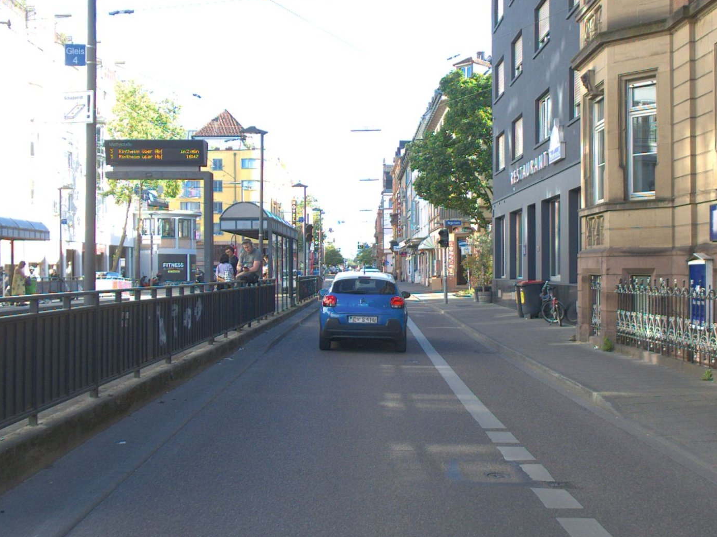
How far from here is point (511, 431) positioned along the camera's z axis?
839cm

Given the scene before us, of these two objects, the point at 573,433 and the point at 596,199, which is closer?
the point at 573,433

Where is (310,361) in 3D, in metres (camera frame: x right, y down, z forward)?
(-0.78, 1.45, 13.67)

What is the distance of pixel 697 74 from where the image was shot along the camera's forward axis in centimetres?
1377

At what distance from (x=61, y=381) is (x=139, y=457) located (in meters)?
0.87

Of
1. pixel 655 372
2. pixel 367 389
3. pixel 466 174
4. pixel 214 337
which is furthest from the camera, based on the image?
pixel 466 174

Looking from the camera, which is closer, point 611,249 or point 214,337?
point 214,337

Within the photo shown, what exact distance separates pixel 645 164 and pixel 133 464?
1483 centimetres

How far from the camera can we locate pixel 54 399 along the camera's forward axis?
265 inches

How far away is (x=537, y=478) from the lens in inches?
259

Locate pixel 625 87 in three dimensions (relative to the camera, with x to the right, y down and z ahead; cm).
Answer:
(490, -317, 1517)

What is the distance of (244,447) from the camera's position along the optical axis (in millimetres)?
7383

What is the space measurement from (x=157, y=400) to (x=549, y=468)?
464cm

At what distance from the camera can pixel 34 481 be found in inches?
237

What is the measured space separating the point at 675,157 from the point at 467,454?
915 cm

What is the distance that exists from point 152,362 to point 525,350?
24.8 feet

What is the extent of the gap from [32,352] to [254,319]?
12.4 meters

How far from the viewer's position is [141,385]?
28.9ft

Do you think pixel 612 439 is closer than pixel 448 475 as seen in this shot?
No

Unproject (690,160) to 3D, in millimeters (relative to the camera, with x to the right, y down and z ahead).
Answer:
(5579, -1739, 13884)

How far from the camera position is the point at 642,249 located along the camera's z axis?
14.8 meters

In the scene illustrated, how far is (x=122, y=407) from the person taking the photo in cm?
816

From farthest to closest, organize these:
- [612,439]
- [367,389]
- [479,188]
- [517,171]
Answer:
[479,188] → [517,171] → [367,389] → [612,439]
